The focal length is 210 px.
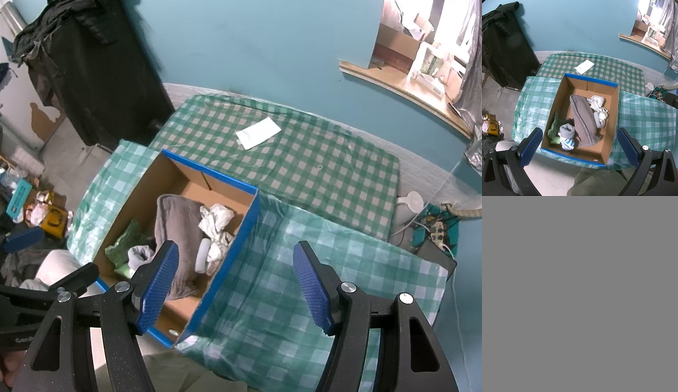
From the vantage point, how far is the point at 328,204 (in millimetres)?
767

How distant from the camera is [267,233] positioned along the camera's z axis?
16.85 inches

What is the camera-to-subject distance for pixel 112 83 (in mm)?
819

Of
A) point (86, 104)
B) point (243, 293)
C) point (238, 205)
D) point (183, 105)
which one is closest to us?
point (243, 293)

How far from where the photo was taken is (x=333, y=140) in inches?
34.34

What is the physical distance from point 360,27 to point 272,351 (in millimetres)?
881

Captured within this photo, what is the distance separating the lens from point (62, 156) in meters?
1.641

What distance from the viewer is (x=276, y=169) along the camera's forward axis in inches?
33.18

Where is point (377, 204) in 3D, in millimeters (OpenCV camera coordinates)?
(554, 36, 738)

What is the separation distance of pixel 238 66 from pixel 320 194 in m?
0.654

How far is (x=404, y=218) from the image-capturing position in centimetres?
87.1

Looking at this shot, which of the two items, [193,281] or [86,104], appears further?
[86,104]

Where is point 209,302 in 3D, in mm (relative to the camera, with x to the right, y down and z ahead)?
(-57, 202, 366)

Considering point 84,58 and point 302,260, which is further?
point 84,58

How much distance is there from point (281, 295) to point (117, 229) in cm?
34.6

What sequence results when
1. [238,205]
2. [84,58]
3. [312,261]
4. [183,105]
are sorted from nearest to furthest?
[312,261] < [238,205] < [84,58] < [183,105]

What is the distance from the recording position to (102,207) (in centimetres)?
49.7

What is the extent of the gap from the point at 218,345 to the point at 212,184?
1.093 ft

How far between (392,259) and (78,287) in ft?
1.712

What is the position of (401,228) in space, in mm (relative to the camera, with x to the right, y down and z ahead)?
(910, 190, 946)

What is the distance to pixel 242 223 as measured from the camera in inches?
12.87

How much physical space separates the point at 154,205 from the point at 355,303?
460 millimetres

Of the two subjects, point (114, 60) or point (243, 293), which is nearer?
point (243, 293)
